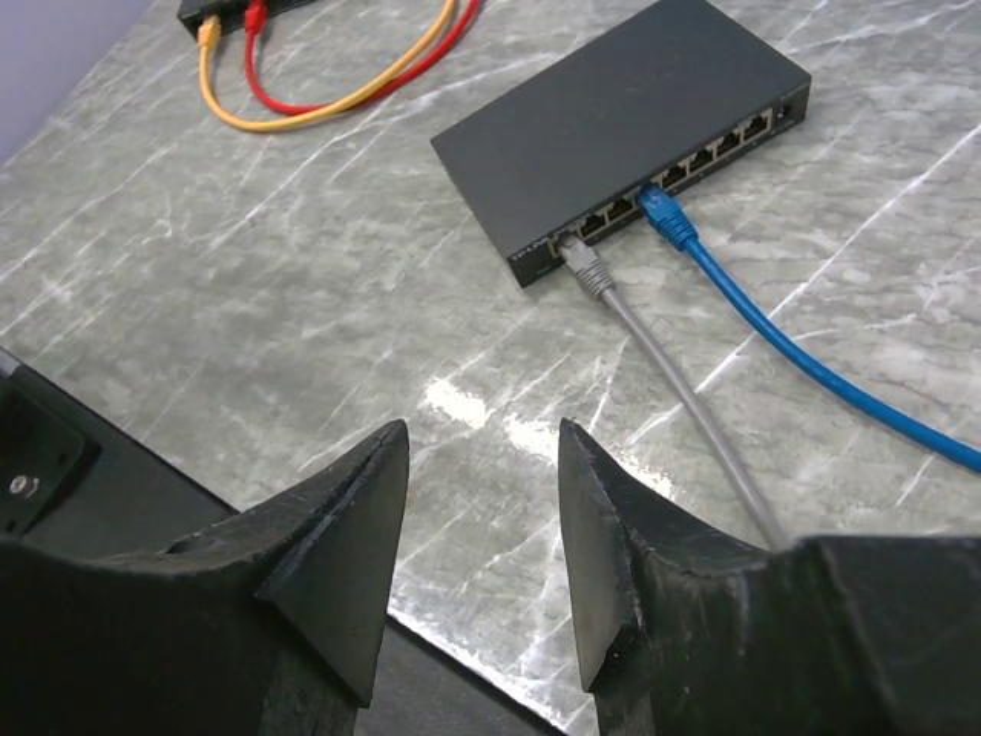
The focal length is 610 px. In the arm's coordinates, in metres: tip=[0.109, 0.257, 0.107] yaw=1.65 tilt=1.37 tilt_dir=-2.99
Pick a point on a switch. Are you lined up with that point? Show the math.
Switch: pixel (615, 123)
Spot straight below the gripper: (577, 528)
Error right in the image: about 0.035 m
Error up in the image: about 0.184 m
Image right, in the arm's axes = (cos(yaw), sin(yaw)) = (cos(1.65), sin(1.65)) = (-0.079, 0.997)
Image up, in the arm's axes = (-sin(yaw), cos(yaw)) = (-0.997, -0.079)
Move = error right * image right + error up * image up = 0.035 * (-0.079, 0.997) + 0.184 * (-0.997, -0.079) = (-0.186, 0.020) m
New position = tip + move = (0.109, 0.257) + (-0.186, 0.020) = (-0.077, 0.277) m
Length of the move = sqrt((-0.186)^2 + 0.020^2) = 0.187 m
Lined up (within 0.02 m)? 0.187 >= 0.02, so no
